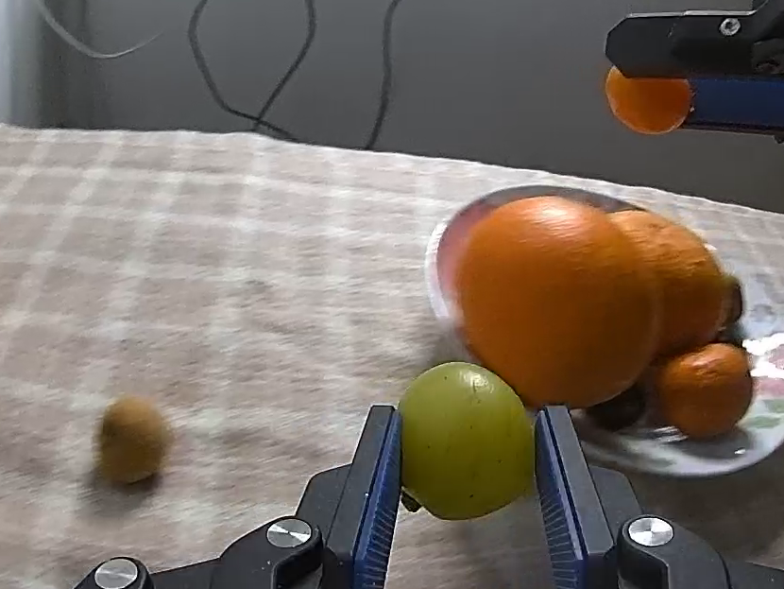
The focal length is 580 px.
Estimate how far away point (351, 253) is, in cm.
27.9
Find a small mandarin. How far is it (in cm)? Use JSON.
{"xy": [704, 388], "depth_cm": 19.8}
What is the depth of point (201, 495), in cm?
16.5
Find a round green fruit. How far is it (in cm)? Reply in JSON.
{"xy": [468, 440], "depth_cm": 11.4}
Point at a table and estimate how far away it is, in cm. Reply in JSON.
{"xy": [198, 232], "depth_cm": 26.0}
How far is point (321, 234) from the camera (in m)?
0.284
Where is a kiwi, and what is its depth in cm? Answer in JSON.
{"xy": [134, 440], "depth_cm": 15.6}
